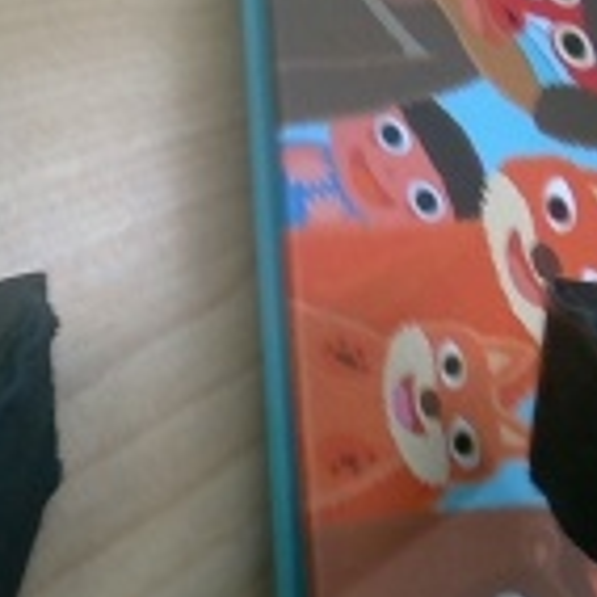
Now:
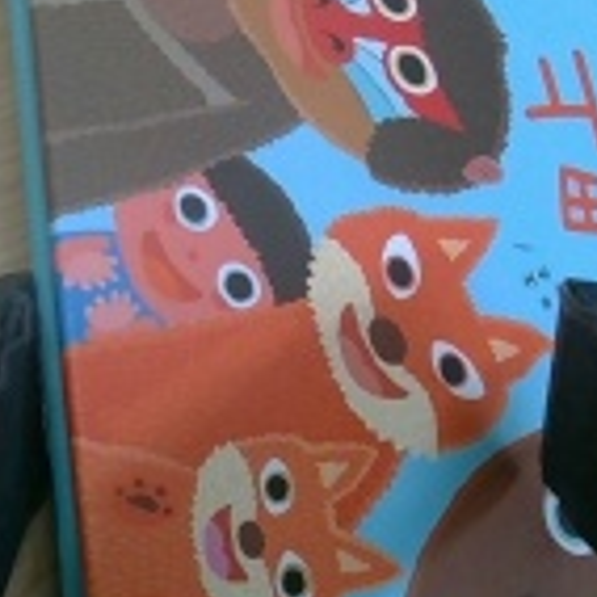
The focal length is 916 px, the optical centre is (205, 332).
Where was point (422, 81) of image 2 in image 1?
[582, 57]
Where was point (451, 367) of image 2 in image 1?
out of view
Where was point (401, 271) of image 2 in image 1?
[559, 208]
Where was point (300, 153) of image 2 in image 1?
[478, 102]
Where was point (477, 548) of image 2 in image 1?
out of view
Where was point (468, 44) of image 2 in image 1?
out of view
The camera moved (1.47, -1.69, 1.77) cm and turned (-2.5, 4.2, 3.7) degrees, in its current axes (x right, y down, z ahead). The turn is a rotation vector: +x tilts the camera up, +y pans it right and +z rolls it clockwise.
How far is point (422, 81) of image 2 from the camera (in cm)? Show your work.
Match in image 1: (582, 57)
Lens distortion: small
Without the rotation = (582, 57) rotated by (2.5, -4.2, -3.7) degrees = (491, -1)
Shift in y = -1 - 81 = -82 px
Pixels from centre = -1 - 332 = -333 px
Depth = (focal length * move down - pixels from centre * move ahead) / shift = (916 * (-1.69) - (-333) * 1.77) / (-82) = (-1548.04 - (-589.41)) / (-82) = -958.63 / (-82) = 11.7 cm
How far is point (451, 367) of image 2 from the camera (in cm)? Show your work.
Match in image 1: out of view, so can't triangulate
Estimated depth ~ 10.0 cm
